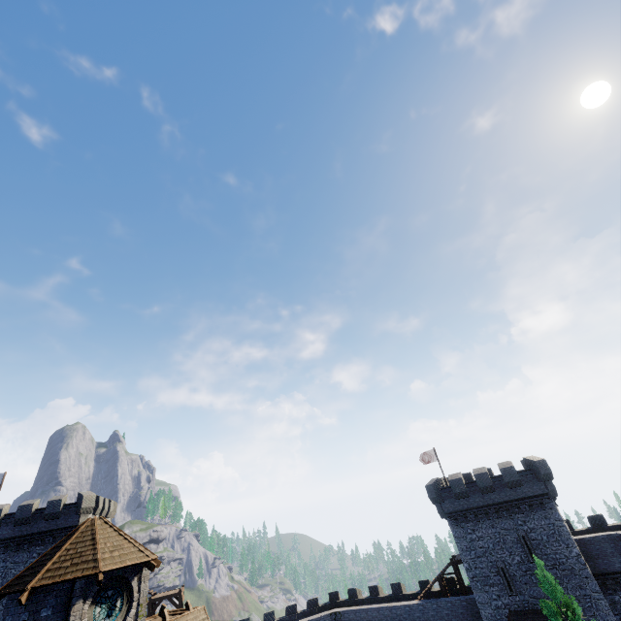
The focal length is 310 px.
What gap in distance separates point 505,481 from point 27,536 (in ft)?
158

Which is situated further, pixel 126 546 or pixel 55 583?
pixel 126 546

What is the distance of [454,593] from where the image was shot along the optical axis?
34.9 metres

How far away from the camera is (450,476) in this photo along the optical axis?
3322 cm

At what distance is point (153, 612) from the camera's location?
35031 millimetres

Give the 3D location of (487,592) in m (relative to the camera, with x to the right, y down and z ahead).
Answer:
(16.33, 25.99, 28.62)

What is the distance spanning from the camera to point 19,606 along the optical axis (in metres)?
12.5

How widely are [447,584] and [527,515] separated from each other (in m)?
14.5

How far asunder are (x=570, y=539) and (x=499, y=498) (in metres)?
5.65

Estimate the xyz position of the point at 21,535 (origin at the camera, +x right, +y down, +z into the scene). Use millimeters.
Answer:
(-29024, 22585, 31219)

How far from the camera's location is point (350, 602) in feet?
129

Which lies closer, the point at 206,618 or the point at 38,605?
the point at 38,605

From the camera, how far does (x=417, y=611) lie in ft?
108

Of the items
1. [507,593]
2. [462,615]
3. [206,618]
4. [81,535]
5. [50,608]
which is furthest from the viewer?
[462,615]

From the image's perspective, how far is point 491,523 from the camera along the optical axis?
30.4 meters

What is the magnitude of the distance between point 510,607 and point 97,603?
33394mm

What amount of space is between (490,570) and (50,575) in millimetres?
34734

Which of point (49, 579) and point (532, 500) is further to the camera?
point (532, 500)

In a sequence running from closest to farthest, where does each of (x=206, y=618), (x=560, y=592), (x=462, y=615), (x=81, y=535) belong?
1. (x=81, y=535)
2. (x=206, y=618)
3. (x=560, y=592)
4. (x=462, y=615)

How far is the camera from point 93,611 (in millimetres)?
13102

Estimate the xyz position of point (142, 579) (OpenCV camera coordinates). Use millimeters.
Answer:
(-8040, 12859, 14828)

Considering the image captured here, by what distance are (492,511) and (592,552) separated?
8157mm

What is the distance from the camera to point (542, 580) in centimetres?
2181
